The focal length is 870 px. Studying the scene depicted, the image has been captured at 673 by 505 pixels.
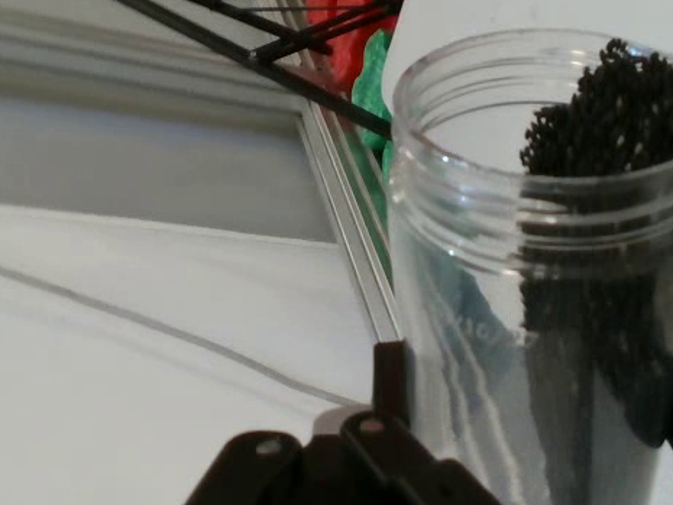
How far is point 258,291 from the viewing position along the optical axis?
0.867 m

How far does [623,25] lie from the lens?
19.23 inches

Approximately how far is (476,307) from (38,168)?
866 mm

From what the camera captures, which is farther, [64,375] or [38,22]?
[38,22]

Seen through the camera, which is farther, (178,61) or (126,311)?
(178,61)

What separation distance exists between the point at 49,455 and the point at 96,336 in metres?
0.130

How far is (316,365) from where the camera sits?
79.9 cm

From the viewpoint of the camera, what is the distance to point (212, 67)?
1.111 m

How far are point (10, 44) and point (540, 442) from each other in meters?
1.006

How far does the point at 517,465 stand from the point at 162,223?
2.596 feet

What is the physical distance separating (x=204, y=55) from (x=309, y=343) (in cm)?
46.7

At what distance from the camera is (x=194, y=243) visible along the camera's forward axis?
90.5 cm

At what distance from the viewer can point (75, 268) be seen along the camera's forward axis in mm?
822

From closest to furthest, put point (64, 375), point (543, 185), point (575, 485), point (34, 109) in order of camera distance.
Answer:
point (543, 185)
point (575, 485)
point (64, 375)
point (34, 109)

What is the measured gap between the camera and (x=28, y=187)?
907 millimetres

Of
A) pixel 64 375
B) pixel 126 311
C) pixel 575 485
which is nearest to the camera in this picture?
pixel 575 485

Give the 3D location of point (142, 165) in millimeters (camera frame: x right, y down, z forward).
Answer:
(-219, -99, 1001)

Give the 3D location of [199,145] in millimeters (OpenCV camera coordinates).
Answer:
(-168, -131, 1076)

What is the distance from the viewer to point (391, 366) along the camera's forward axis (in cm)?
17.6

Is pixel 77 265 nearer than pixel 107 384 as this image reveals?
No

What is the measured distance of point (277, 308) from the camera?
2.792ft

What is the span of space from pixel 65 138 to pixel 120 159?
0.066 metres

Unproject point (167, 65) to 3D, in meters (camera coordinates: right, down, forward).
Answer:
(-0.209, -0.232, 1.091)
